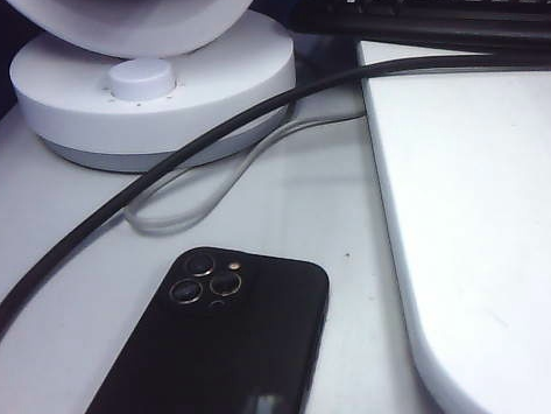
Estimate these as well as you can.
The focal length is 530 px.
3D distance between point (402, 408) and point (196, 131) ... 21.4 centimetres
black phone (x, y) ... (206, 376)
